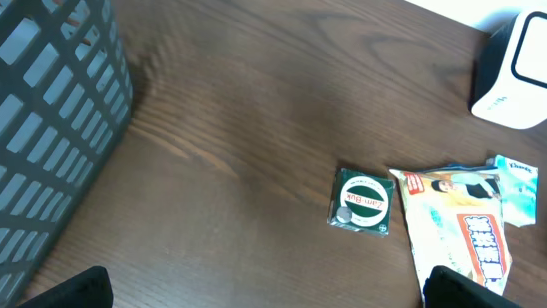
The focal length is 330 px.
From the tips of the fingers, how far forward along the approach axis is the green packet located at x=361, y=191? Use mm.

Roughly 242 mm.

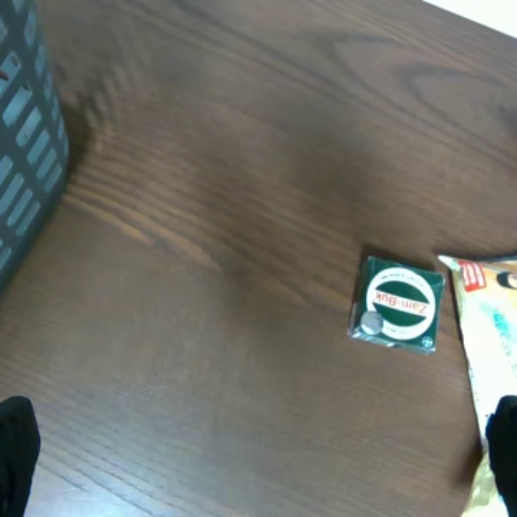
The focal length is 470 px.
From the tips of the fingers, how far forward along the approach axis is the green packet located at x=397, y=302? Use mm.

Roughly 236 mm.

